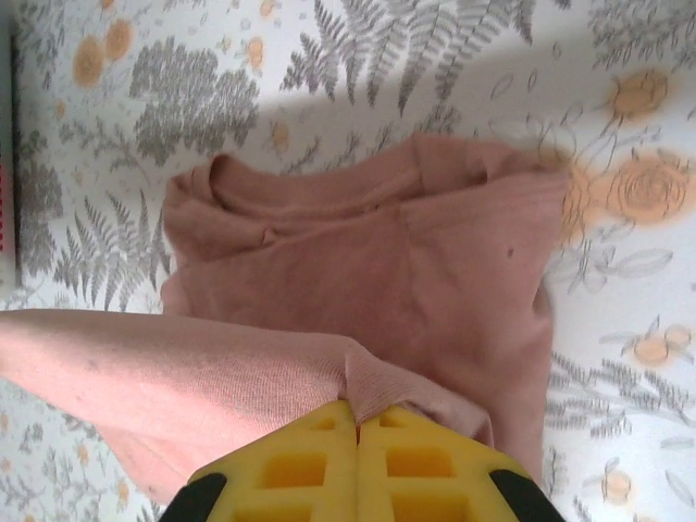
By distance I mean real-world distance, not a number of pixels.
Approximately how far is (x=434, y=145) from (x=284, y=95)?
106 millimetres

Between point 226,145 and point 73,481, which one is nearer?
point 226,145

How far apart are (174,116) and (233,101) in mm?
56

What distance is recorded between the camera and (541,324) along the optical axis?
184mm

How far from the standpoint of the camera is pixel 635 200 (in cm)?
17.7

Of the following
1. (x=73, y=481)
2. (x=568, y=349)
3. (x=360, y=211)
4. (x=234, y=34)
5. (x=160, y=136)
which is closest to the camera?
(x=568, y=349)

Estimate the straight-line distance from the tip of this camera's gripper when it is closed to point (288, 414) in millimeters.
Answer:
18

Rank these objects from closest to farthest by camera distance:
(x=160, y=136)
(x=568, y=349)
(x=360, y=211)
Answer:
(x=568, y=349) < (x=360, y=211) < (x=160, y=136)

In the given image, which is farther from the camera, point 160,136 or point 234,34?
point 160,136

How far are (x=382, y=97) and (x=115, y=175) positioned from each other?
0.762ft

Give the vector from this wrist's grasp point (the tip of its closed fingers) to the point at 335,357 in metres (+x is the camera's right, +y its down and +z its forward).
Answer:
(-0.005, -0.012, 0.009)

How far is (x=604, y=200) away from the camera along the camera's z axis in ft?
0.596

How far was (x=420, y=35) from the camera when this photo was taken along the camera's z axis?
217 mm

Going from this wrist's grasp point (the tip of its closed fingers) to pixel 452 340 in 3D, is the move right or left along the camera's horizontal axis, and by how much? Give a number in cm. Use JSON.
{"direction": "right", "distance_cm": 4.5}

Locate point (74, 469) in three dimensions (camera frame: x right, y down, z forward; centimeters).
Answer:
(-25.1, 18.9, 38.0)

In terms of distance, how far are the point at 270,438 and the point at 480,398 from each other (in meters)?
0.136

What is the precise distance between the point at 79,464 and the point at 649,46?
0.499 metres

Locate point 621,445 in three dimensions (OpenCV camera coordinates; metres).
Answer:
(0.118, 0.080, 0.182)

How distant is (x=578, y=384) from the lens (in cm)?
18.9

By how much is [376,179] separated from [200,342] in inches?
5.19

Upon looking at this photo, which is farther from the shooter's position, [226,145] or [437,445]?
[226,145]

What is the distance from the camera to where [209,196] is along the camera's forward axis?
0.269m

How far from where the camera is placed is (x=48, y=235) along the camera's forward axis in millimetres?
385

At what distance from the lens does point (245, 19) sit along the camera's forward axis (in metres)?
0.269

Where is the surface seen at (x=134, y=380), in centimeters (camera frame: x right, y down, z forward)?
(-6.8, 3.7, 13.2)

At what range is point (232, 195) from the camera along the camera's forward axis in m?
0.268

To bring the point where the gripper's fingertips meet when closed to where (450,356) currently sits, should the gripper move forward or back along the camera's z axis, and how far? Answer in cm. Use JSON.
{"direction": "forward", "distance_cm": 10.0}
